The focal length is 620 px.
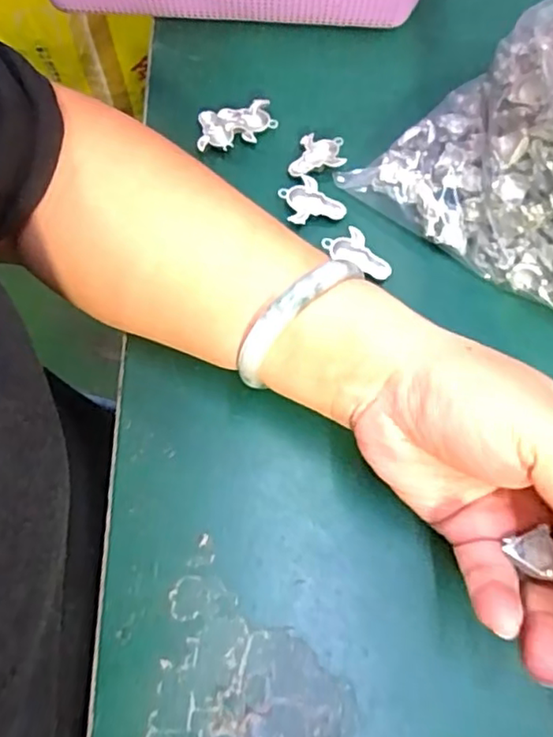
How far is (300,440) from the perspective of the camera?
295 mm

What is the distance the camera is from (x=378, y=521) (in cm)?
28.5

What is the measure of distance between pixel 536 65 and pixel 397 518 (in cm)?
22.4

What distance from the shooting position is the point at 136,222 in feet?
0.834

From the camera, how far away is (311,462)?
29.2 cm

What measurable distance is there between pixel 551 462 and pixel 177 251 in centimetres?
15.4

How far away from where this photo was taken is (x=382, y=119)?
358 mm

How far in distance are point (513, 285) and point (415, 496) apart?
132 mm

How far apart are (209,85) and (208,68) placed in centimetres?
1.8

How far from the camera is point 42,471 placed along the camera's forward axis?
0.208m

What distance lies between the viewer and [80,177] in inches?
9.94

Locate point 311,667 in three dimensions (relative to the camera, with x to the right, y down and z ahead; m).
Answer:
(0.011, 0.107, 0.264)

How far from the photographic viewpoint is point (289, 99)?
0.359 m

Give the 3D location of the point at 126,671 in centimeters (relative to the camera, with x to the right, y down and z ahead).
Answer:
(-5.9, 10.9, 26.0)

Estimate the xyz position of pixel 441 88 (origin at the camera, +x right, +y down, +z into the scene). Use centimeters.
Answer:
(10.1, -17.6, 36.6)

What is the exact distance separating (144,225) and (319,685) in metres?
0.189

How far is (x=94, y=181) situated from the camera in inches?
9.98

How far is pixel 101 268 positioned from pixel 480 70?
267mm
